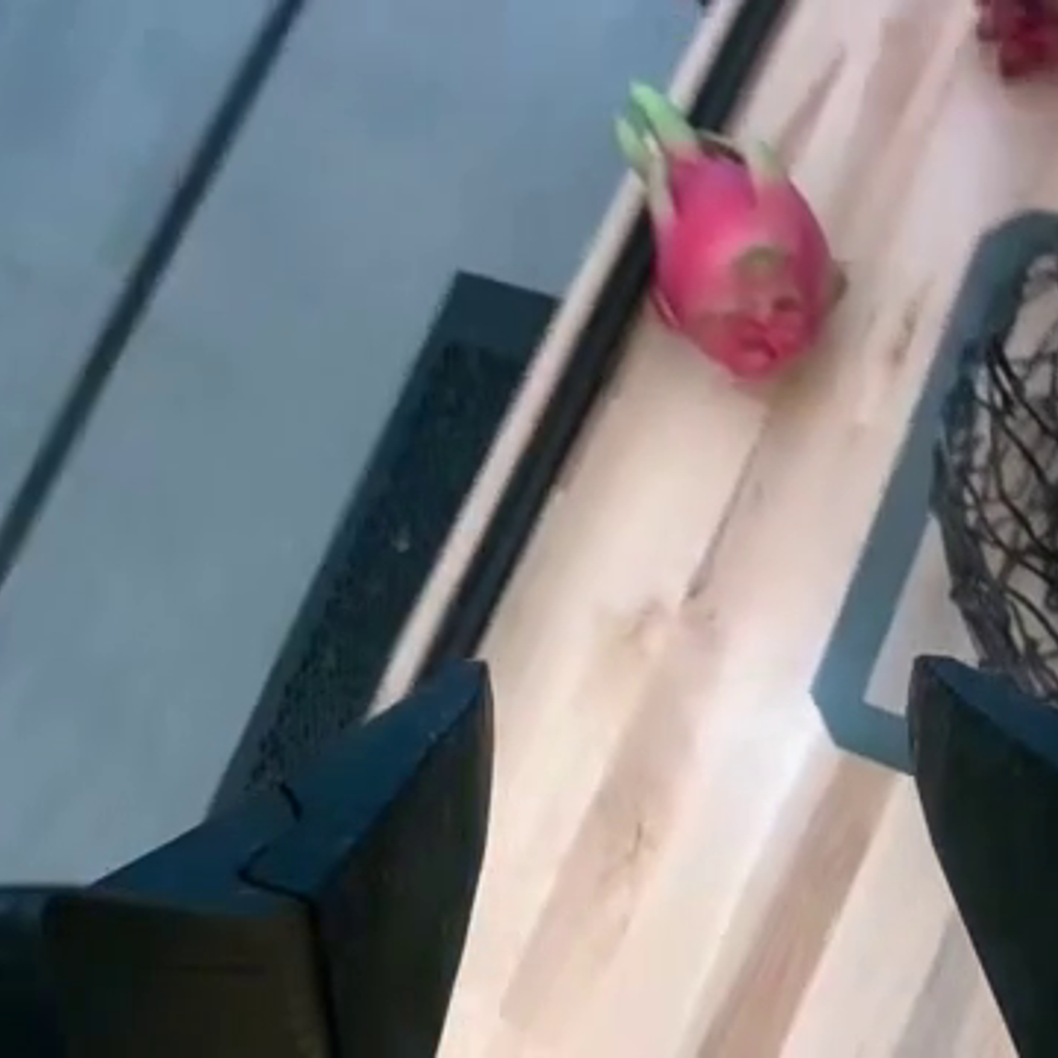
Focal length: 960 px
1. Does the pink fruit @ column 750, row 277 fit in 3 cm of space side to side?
No.
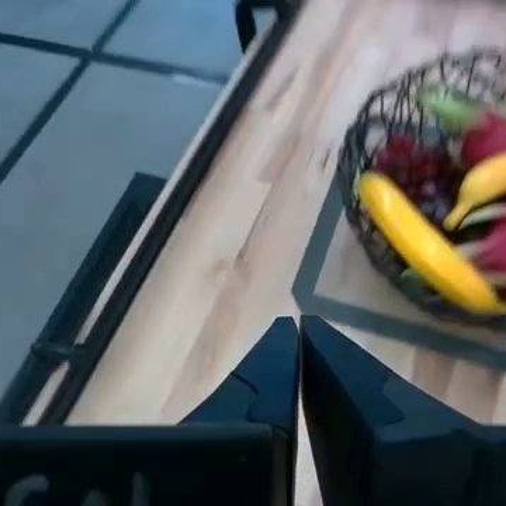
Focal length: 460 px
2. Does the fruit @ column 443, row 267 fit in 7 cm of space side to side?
Yes.
